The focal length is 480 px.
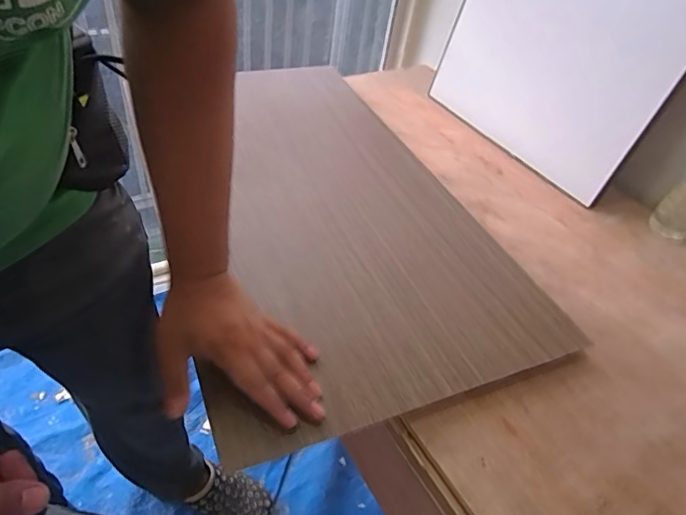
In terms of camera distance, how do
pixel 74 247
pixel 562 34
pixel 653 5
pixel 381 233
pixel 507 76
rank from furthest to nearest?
1. pixel 507 76
2. pixel 562 34
3. pixel 653 5
4. pixel 381 233
5. pixel 74 247

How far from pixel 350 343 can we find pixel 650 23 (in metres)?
0.658

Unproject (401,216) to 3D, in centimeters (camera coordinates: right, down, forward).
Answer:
(8.0, -5.6, 65.7)

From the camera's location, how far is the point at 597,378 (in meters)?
0.519

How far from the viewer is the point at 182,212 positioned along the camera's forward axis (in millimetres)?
402

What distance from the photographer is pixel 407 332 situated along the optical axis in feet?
1.668

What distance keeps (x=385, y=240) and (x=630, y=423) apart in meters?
0.321

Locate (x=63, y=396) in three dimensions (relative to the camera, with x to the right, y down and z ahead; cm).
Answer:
(-64.8, 32.1, 106.3)

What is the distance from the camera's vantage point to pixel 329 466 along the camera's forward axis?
1.010 meters

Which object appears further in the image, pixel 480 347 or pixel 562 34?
pixel 562 34

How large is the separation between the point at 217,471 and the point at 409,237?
0.644 meters

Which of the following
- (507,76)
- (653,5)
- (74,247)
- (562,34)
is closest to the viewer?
(74,247)

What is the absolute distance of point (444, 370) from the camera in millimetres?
476

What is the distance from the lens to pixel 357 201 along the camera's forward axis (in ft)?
2.171

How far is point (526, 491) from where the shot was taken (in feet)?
1.385

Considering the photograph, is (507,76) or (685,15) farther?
(507,76)

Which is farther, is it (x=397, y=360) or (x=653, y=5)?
(x=653, y=5)

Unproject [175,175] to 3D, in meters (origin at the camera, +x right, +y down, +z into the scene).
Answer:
(-0.143, -0.070, 0.395)

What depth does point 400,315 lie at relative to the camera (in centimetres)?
52.6

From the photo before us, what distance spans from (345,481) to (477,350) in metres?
0.633

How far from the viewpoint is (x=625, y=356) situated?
1.788 feet

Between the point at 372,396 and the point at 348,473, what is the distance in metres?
0.645

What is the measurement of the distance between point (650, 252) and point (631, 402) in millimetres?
289
